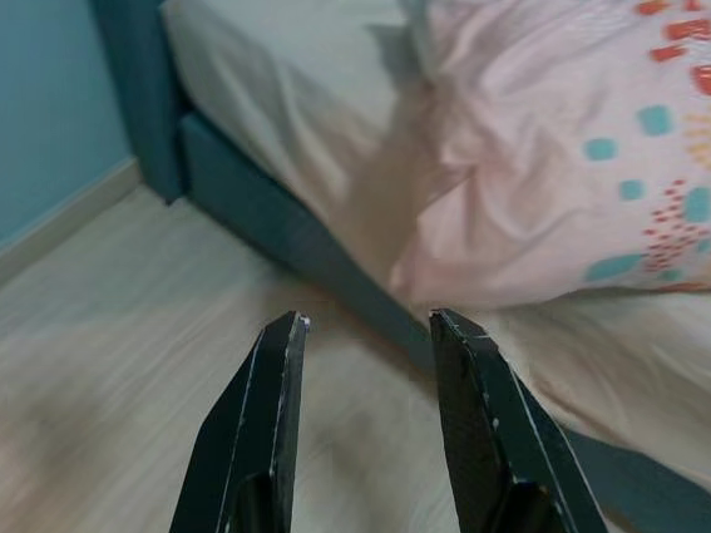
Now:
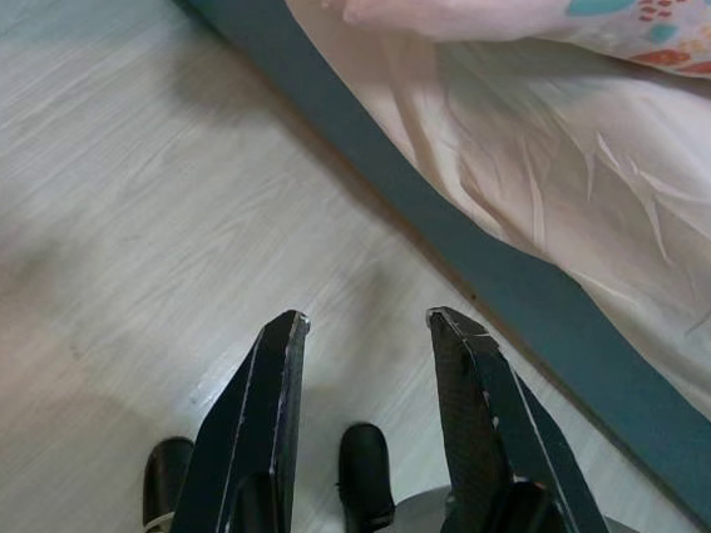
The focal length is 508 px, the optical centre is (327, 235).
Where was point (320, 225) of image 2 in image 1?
[409, 432]
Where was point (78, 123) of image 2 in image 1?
[188, 369]
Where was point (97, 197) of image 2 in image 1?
hidden
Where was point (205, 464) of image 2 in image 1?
on the gripper
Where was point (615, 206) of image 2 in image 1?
[689, 400]
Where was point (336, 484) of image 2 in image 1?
out of view
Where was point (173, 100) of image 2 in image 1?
hidden
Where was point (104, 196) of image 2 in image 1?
hidden
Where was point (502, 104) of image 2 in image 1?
[555, 321]
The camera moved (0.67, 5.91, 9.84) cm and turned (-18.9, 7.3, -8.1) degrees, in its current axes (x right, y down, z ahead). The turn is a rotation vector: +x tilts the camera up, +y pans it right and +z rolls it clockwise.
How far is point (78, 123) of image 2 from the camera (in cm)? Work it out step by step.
Match in image 1: (188, 369)
Lens distortion: small
Without the rotation = (188, 369) rotated by (18.9, -7.3, 8.1) degrees = (114, 175)
Parallax in y = 175 - 123 = 52 px
Pixels from centre = 175 - 235 = -60 px
Depth = (focal length * move down - pixels from centre * move ahead) / parallax = (508 * 5.91 - (-60) * 9.84) / 52 = (3002.28 - (-590.4)) / 52 = 3592.68 / 52 = 69.1 cm
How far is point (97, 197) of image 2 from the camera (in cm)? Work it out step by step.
Match in image 1: hidden, so can't triangulate
Estimated depth ≈ 66.4 cm
